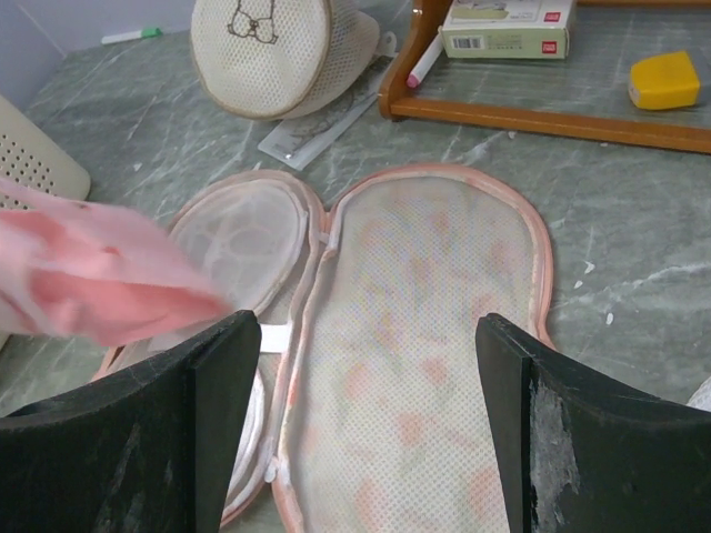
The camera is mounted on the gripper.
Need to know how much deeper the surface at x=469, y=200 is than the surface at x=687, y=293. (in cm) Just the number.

9.6

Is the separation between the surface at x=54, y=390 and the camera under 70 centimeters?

Yes.

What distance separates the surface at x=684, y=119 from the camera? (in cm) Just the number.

35.8

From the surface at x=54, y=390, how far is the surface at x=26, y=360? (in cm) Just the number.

6.2

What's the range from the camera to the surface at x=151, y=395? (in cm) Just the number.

8.5

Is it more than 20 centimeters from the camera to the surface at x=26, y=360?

Yes.

